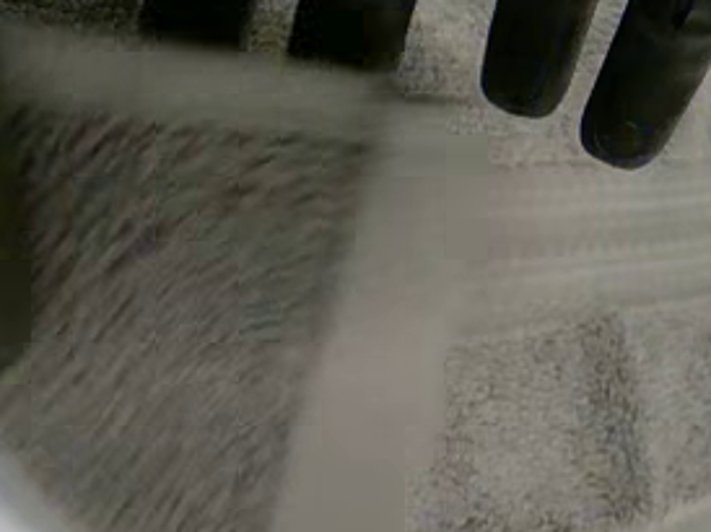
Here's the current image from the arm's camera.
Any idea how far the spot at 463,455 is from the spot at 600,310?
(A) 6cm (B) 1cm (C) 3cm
(A) 6cm
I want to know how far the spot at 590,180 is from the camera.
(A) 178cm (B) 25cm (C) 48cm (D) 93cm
(B) 25cm
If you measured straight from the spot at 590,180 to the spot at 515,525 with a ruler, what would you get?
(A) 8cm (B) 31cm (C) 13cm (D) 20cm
(A) 8cm
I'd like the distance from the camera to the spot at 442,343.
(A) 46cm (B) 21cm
(B) 21cm
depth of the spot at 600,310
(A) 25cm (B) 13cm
(A) 25cm
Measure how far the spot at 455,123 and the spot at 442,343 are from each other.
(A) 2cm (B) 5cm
(B) 5cm
